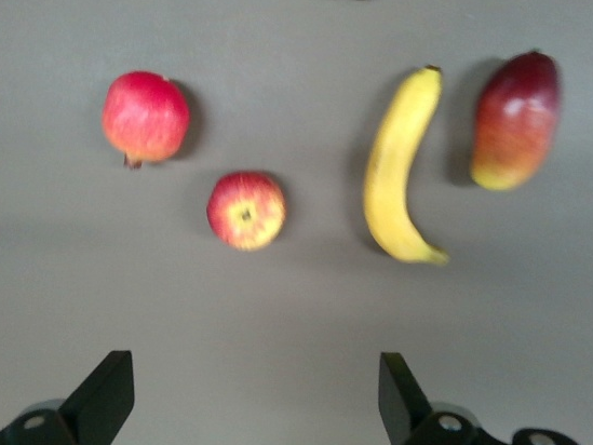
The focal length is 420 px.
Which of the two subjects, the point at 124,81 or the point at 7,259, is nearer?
the point at 124,81

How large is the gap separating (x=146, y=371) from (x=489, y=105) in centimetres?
45.5

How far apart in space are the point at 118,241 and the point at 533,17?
46.5 cm

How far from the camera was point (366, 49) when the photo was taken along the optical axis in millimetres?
396

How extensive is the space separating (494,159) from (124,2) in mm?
372

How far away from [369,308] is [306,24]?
0.297 m

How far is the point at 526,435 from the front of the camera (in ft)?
0.333

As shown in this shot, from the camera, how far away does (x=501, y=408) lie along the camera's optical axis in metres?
0.487

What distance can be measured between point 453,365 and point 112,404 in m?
0.427

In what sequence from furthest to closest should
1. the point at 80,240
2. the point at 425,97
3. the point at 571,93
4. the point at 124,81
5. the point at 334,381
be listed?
the point at 334,381 > the point at 80,240 > the point at 571,93 > the point at 425,97 > the point at 124,81

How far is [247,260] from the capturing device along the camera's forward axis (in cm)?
44.9

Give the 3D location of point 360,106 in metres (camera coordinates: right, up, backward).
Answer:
(0.062, 0.113, -0.409)

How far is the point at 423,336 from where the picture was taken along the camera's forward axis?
0.467 metres

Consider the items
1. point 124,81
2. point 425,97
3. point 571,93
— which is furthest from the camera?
point 571,93

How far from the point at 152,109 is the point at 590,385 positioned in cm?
54.3

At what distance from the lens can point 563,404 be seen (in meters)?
0.484

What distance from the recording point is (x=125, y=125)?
0.346 metres

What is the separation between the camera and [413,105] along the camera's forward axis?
374mm

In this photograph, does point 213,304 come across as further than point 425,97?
Yes

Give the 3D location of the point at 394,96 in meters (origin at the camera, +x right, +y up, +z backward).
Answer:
(0.095, 0.122, -0.407)

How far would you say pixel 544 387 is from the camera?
18.88 inches

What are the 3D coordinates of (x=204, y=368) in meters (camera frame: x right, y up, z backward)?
(-0.106, -0.169, -0.481)

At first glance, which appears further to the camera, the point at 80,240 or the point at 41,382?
the point at 41,382
